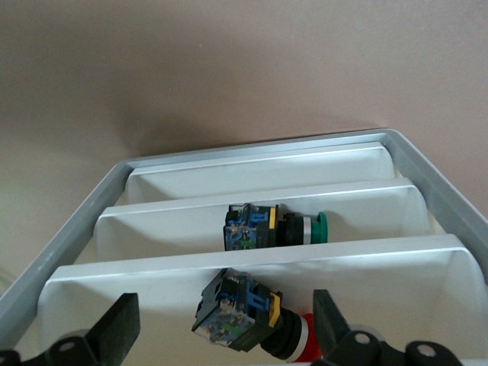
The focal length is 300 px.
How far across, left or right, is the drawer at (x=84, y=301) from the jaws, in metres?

Looks like 0.097 m left.

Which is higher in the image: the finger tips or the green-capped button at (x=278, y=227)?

In the image, the green-capped button at (x=278, y=227) appears higher than the finger tips.

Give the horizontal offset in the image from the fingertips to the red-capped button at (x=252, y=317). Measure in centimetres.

About 1.4 cm right, I think.

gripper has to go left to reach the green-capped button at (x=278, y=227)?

No.

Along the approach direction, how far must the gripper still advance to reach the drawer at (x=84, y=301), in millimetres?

Estimated 28 mm.

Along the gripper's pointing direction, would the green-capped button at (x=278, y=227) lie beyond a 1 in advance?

Yes.

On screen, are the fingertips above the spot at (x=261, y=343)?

Yes.

